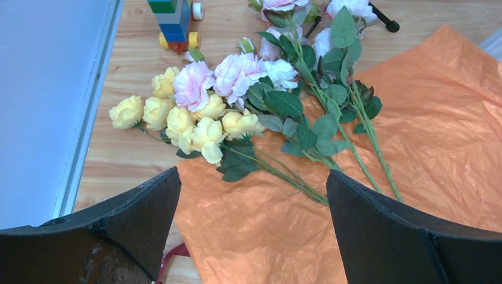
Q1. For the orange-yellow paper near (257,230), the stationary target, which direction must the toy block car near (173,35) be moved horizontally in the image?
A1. right

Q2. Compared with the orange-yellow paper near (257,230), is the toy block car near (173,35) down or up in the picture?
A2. up

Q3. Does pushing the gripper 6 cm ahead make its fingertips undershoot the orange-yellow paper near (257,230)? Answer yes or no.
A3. no

